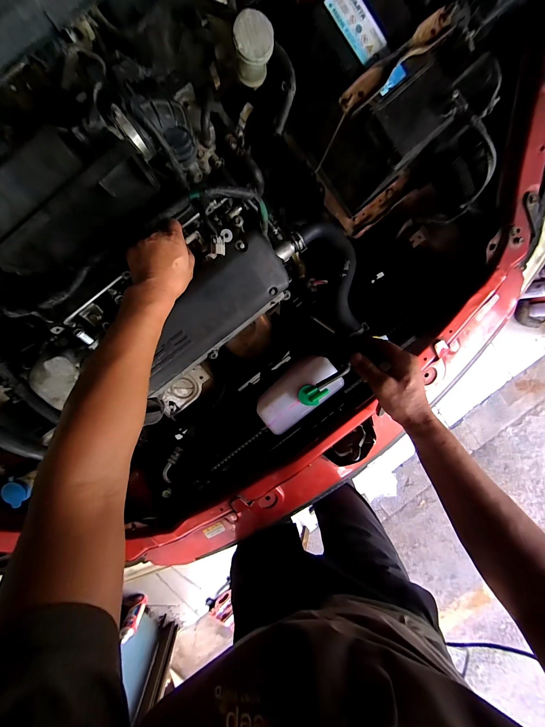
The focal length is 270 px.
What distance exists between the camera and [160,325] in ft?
1.169

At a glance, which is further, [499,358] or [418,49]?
[499,358]

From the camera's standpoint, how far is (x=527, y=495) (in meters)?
1.587

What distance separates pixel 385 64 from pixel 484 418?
5.511ft

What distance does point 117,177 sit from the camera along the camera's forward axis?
402mm

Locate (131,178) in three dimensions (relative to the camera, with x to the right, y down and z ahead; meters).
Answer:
(-0.218, -0.285, 0.413)

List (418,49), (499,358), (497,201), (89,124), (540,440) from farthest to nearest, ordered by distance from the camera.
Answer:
(540,440), (499,358), (497,201), (418,49), (89,124)

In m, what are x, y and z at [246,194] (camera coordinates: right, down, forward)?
(-0.042, -0.276, 0.438)

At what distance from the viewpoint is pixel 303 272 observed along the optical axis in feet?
2.284

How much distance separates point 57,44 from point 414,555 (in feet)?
7.458

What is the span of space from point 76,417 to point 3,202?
301 millimetres

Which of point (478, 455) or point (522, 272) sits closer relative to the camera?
point (522, 272)

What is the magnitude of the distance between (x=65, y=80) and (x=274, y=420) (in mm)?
606

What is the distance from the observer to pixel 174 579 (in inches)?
54.20

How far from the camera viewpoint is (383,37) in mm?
370

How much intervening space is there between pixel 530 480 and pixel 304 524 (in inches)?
56.92

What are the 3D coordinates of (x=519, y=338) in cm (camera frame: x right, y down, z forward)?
(133.6, -13.7, 145.0)

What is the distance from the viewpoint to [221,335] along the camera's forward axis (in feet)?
1.588

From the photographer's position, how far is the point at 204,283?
0.445 meters

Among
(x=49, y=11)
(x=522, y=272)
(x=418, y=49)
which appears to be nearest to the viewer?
(x=49, y=11)

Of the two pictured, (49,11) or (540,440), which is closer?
(49,11)

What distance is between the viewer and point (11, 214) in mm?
337

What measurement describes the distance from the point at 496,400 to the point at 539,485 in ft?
2.460
